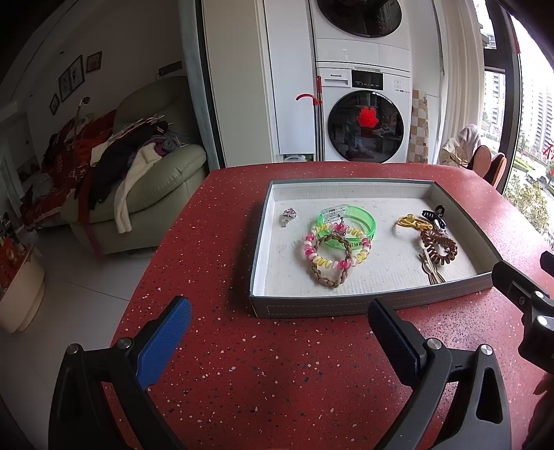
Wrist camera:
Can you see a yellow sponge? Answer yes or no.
no
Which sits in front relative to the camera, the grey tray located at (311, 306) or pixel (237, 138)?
That's the grey tray located at (311, 306).
